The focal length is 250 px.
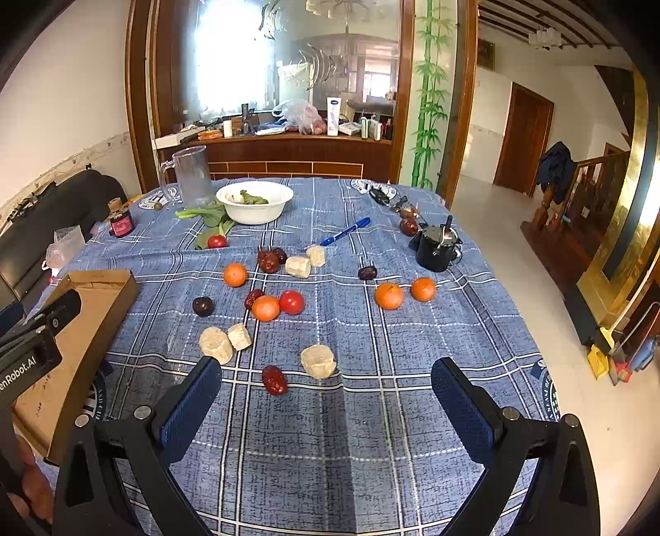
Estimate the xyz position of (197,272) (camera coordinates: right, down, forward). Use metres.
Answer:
(-0.199, -0.019, 0.357)

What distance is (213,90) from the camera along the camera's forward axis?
95.8cm

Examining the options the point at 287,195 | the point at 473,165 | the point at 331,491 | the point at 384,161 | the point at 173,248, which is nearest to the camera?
the point at 331,491

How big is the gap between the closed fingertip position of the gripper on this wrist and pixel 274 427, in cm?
12.6

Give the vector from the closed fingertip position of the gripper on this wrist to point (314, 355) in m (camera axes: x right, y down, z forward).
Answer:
(-0.013, 0.032, 0.111)

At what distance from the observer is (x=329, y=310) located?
1.014 feet

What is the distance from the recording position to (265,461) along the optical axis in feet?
0.569

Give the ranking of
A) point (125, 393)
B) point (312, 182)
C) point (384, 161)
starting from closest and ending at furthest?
point (125, 393) → point (312, 182) → point (384, 161)

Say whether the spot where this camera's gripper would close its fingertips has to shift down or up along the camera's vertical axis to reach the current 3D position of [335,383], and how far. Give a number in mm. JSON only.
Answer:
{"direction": "down", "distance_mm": 62}

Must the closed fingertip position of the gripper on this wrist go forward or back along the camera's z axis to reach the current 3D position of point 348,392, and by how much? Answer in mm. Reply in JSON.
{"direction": "forward", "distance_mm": 101}

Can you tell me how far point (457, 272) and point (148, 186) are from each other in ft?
5.752

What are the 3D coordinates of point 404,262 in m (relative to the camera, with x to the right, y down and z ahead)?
(0.122, -0.034, 0.381)

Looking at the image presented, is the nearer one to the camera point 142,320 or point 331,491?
point 331,491

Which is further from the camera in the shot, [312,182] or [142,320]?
[312,182]

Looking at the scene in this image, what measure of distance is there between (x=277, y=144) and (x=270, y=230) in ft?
2.170

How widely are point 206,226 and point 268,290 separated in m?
0.243

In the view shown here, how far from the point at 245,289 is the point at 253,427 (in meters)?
0.190

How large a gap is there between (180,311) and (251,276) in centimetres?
11.5

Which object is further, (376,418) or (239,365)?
(239,365)

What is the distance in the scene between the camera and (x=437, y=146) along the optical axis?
3.065 feet

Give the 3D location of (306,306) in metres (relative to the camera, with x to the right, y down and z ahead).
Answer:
(-0.025, 0.028, 0.317)

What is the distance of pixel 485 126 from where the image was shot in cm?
298.1

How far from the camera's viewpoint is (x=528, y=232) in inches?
86.89

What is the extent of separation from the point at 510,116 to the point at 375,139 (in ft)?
13.532

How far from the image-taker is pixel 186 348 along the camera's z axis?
0.842 ft

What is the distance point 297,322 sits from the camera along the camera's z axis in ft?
0.977

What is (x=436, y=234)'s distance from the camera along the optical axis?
14.26 inches
